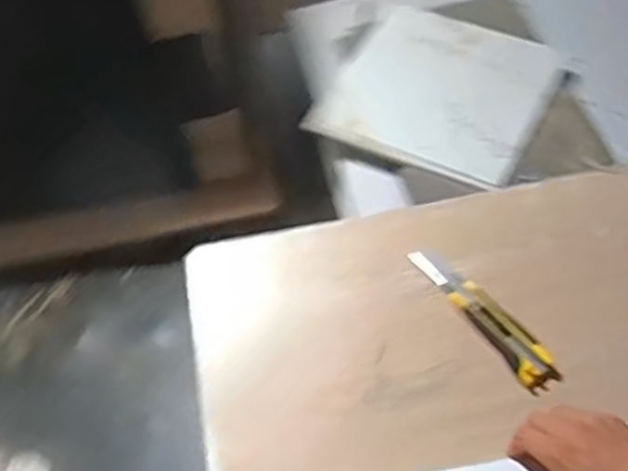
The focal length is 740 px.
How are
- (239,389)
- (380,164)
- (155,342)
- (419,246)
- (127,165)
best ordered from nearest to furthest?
(239,389), (419,246), (380,164), (155,342), (127,165)

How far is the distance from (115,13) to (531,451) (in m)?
1.396

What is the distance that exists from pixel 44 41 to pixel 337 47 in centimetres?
69.7

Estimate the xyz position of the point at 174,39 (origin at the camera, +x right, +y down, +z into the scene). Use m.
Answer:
(-0.312, -0.441, 1.670)

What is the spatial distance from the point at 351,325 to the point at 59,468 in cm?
118.2

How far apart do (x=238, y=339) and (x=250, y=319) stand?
2.5cm

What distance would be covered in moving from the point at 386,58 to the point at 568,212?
110.7 cm

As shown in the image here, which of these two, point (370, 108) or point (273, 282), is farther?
point (370, 108)

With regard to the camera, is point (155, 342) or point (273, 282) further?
point (155, 342)

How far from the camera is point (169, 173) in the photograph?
6.402 ft

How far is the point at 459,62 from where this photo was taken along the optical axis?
5.791 feet

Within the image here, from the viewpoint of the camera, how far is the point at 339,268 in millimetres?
813

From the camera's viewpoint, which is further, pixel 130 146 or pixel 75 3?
pixel 130 146

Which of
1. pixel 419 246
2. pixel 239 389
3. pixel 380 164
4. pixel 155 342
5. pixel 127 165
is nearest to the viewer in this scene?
pixel 239 389

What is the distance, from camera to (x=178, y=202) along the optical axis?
200.2cm

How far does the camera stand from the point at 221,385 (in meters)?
0.743

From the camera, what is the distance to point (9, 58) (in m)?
1.781

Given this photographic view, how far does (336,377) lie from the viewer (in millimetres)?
745

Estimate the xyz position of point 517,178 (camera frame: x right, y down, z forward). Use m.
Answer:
(0.422, -0.119, 1.513)

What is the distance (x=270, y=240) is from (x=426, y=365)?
0.236 m

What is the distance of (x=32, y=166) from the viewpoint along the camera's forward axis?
1946 mm

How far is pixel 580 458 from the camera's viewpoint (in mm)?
596

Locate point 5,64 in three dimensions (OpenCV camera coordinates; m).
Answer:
(-0.735, -0.408, 1.787)
